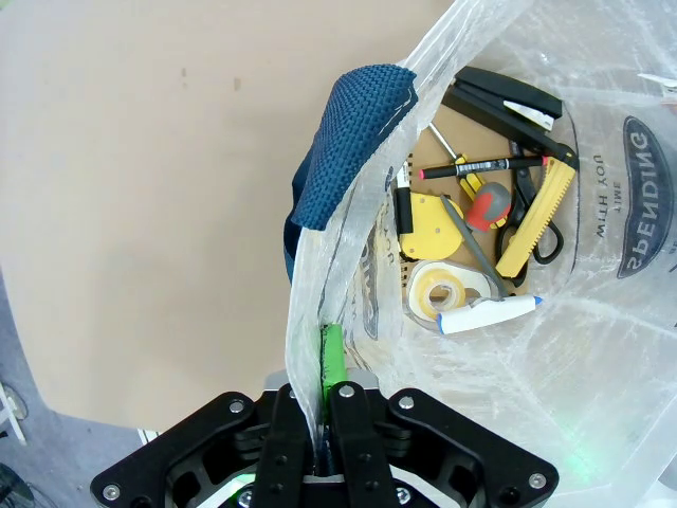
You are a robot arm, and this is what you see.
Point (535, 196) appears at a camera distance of 33.5 cm.
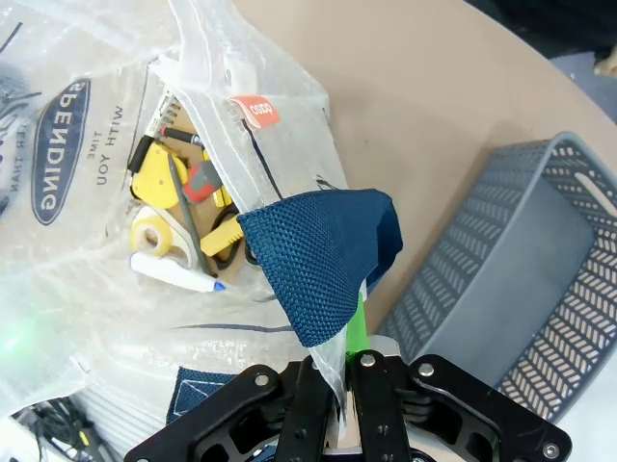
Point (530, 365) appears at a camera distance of 37.3 cm.
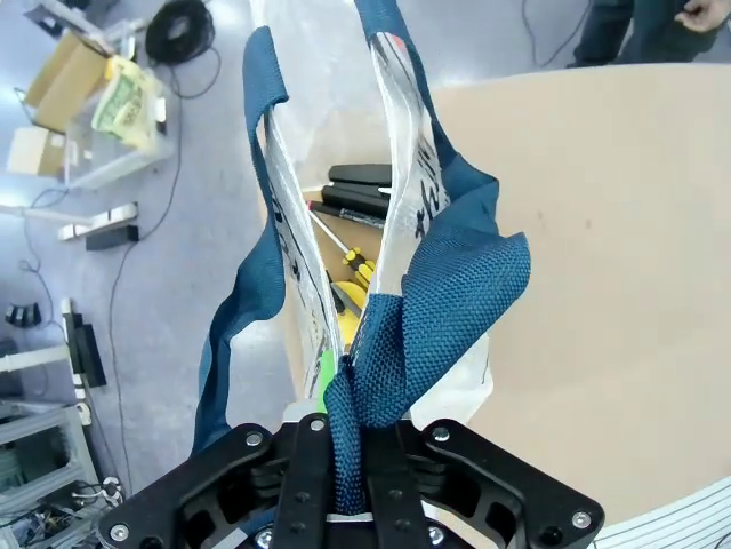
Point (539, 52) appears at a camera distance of 115.3 cm.
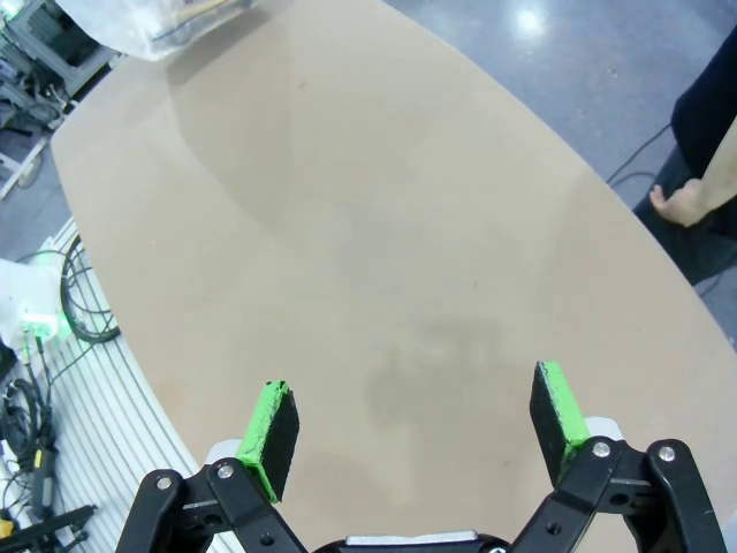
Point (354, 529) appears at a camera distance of 41.3 cm.
